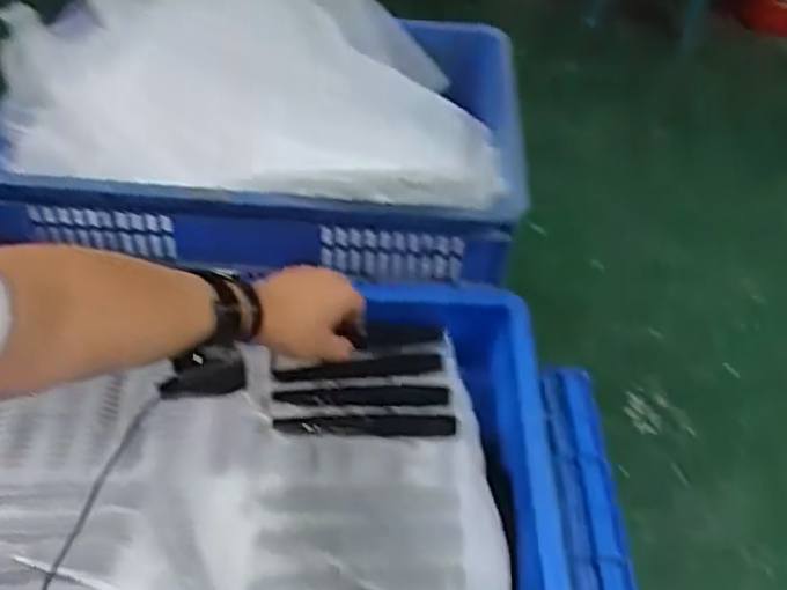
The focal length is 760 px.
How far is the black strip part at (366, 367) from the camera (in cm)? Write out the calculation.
Edge pixels: (272, 374), (442, 362)
Physical size ≈ 17.4 cm
Apparent size = √((442 − 272)² + (374 − 362)²) = 170 px
Distance = focal length × physical size ÷ apparent size = 760 × 17.4 ÷ 170 = 77.8 cm
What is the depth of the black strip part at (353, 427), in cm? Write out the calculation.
Edge pixels: (273, 426), (456, 426)
Physical size ≈ 17.6 cm
Apparent size = 456 − 273 = 183 px
Distance = focal length × physical size ÷ apparent size = 760 × 17.6 ÷ 183 = 73.1 cm
